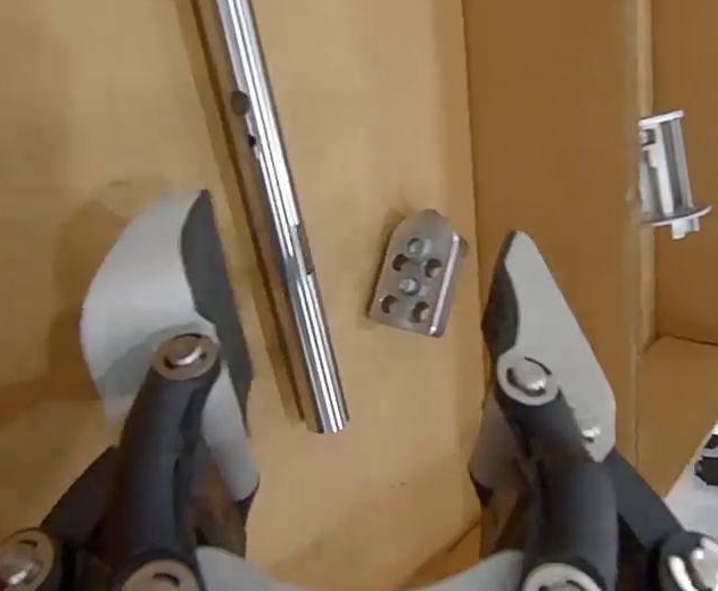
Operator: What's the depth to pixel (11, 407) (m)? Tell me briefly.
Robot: The z-distance from the camera to pixel (11, 407) is 0.120 metres.
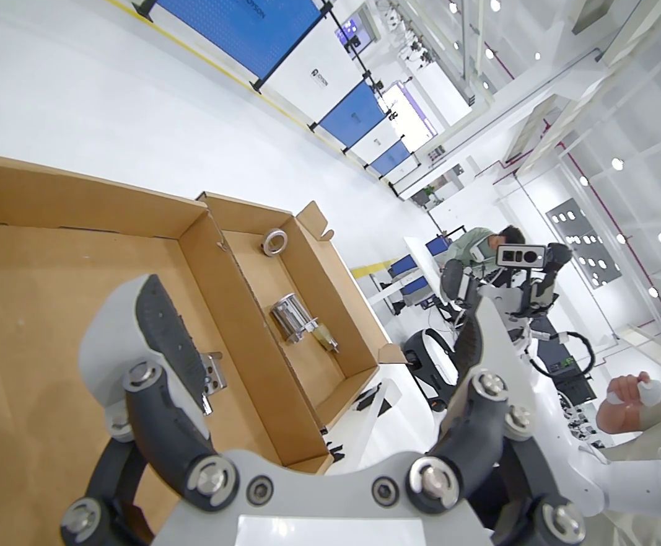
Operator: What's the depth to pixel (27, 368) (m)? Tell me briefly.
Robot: The z-distance from the camera to pixel (27, 368) is 0.189 metres.
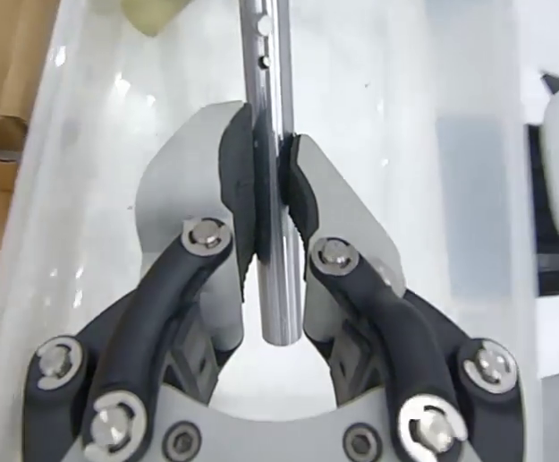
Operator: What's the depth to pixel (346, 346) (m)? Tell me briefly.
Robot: The z-distance from the camera to pixel (346, 346) is 0.088 metres.
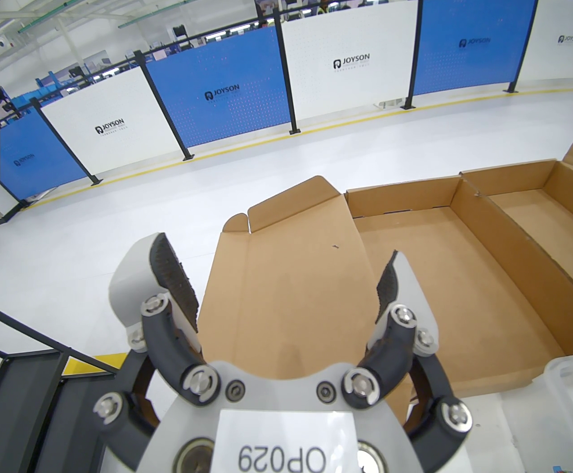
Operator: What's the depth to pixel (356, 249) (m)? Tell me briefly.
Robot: The z-distance from the camera to pixel (356, 249) is 0.309 metres.
